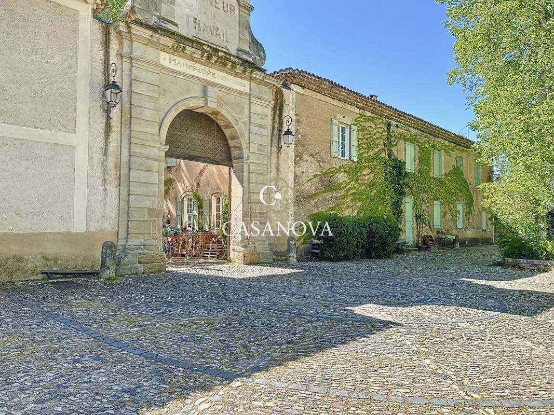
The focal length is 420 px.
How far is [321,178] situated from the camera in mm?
13062

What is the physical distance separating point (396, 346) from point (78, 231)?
6.23 metres

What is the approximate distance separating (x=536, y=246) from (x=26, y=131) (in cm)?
1175

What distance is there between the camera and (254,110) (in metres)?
11.1

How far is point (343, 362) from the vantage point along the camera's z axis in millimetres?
3484

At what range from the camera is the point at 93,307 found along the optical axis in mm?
5387

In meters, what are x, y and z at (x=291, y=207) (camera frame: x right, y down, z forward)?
(0.40, -0.01, 12.05)

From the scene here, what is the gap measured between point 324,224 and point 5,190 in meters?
8.13

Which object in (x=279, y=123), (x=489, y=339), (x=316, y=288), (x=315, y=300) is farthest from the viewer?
(x=279, y=123)

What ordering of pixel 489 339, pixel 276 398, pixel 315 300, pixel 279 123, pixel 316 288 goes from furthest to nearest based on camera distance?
pixel 279 123 → pixel 316 288 → pixel 315 300 → pixel 489 339 → pixel 276 398

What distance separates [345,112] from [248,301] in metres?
9.54

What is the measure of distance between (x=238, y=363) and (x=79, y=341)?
5.26ft

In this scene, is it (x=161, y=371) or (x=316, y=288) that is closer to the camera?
(x=161, y=371)

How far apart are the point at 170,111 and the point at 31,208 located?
3.41 metres

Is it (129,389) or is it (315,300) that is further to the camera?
(315,300)

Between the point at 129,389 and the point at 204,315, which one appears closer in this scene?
the point at 129,389

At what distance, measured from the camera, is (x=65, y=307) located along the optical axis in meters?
5.31

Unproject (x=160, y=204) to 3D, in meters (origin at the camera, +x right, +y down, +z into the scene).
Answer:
(-2.45, -0.06, 8.91)

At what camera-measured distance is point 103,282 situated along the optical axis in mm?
7305

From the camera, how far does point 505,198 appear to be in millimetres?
11570

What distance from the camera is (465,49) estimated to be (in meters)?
11.7

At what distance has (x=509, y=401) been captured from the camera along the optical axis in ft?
9.10

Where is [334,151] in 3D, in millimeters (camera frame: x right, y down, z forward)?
(1834, -1809, 13594)
